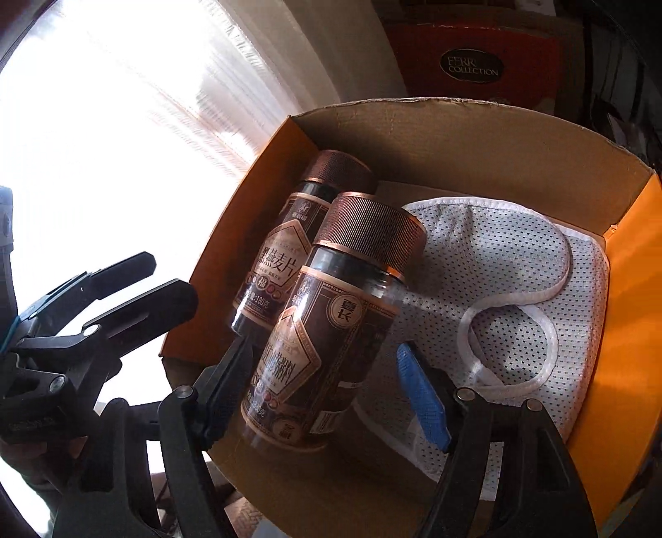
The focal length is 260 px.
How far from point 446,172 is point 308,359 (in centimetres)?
19.3

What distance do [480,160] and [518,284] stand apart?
100mm

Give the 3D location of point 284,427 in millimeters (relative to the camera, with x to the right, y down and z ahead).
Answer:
(-19, 72, 104)

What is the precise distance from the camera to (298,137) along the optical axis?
0.657 feet

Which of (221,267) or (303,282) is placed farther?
(221,267)

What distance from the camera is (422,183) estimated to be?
0.732 feet

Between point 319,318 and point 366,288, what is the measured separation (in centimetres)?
2.4

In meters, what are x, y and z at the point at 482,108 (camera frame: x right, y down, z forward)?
(0.106, -0.111, 0.118)

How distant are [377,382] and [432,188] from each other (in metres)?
0.173

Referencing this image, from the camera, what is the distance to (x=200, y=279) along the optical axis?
0.171 meters

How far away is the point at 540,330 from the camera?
4.82 inches

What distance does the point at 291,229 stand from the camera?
15.5 centimetres

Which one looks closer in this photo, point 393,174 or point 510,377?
point 510,377

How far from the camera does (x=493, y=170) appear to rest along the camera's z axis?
0.517ft

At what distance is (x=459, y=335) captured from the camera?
149 mm

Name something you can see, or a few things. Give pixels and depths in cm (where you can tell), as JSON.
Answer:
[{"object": "orange cardboard box", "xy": [455, 137], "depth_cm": 15.5}, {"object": "white mesh cloth", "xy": [517, 269]}, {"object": "bigger jar", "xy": [331, 323], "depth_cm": 10.4}, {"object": "smaller jar", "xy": [281, 248], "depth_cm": 15.2}]

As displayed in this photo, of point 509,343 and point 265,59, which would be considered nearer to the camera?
point 509,343

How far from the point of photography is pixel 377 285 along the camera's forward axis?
0.107m
